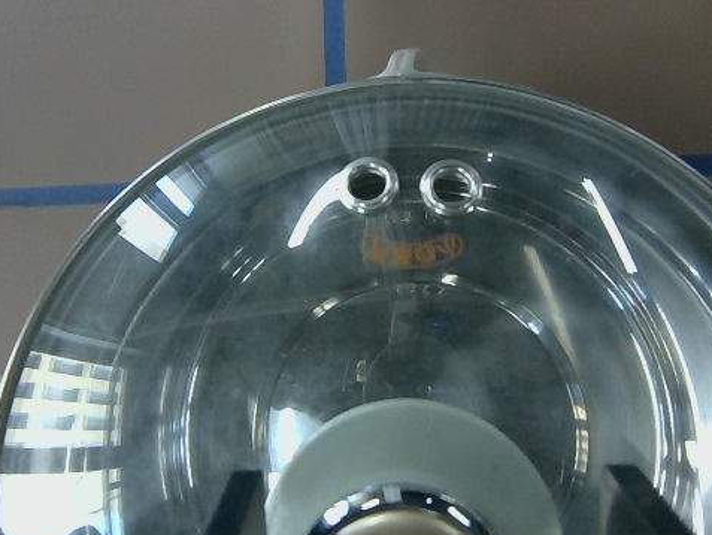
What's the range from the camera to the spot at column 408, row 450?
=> 14.5 cm
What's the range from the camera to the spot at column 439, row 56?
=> 32.2 cm
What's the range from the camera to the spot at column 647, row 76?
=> 31.0 cm
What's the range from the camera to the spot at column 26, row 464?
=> 20.6 cm
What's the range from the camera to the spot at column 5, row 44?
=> 34.8 cm
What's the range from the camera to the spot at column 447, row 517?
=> 13.3 cm
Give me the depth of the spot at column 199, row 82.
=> 33.5 cm
